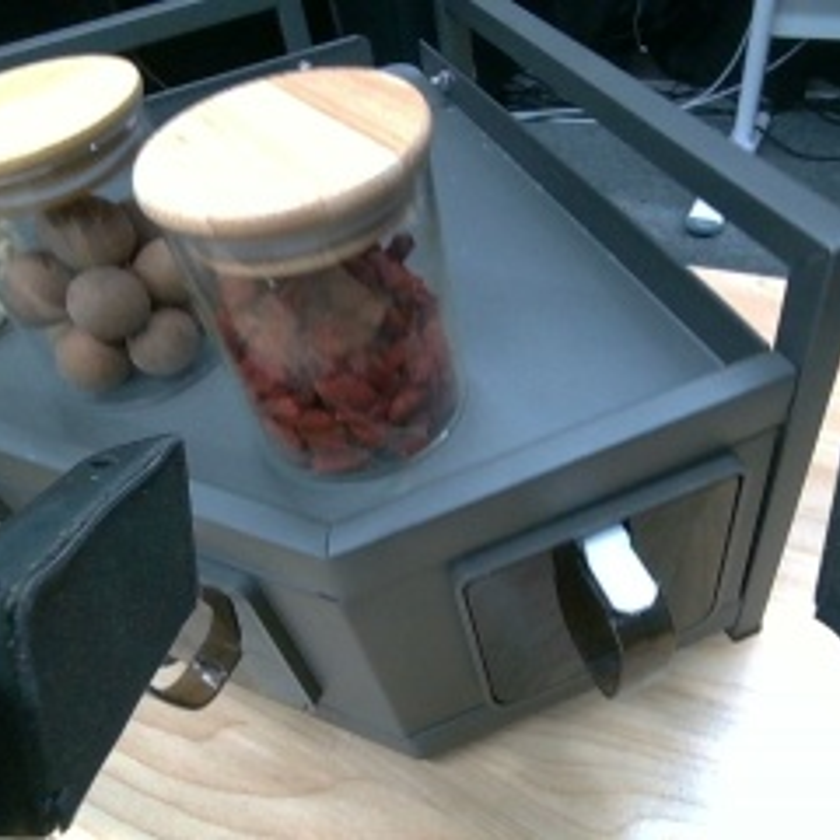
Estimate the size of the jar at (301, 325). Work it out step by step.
True size ≈ 9.9 cm
Edges: (273, 75), (318, 471)
Size in the image = √((318 − 273)² + (471 − 75)²) = 399 px
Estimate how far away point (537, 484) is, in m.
0.176
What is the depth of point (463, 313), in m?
0.246
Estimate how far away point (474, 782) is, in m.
0.257
